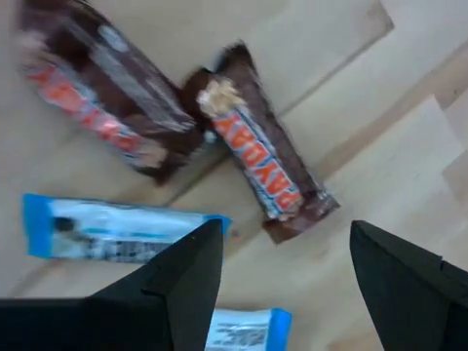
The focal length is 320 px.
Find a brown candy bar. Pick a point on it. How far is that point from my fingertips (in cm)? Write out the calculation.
Where the fingertips would meet: pixel (288, 233), depth ≈ 11.0 cm
Brown candy bar: pixel (224, 94), depth ≈ 14.3 cm
Forward = object depth - fingertip depth = 14.3 - 11.0 = 3.3 cm
Right of the fingertips ≈ -2.6 cm
Down from the fingertips ≈ -5.7 cm
Total distance = sqrt(forward^2 + right^2 + down^2) = sqrt(3.3^2 + (-2.6)^2 + (-5.7)^2) = 7.1 cm
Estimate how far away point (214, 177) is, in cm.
16.6
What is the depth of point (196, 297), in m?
0.076
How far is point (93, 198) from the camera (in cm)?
15.7
